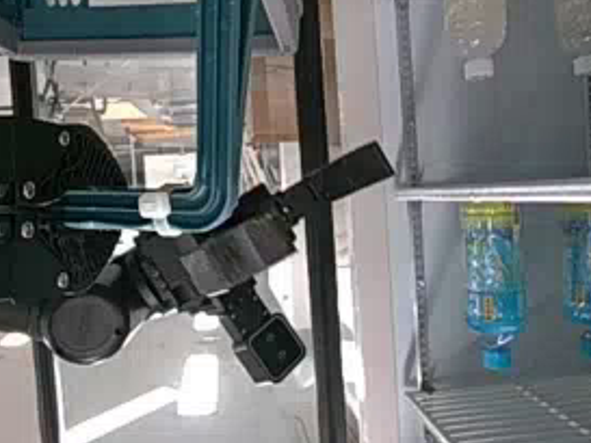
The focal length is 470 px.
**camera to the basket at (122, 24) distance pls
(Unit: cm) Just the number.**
40.8

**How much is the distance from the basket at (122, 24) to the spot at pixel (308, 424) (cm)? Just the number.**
136.0

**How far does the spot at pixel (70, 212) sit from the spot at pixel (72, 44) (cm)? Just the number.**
31.9

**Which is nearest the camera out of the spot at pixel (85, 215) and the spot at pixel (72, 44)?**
spot at pixel (85, 215)

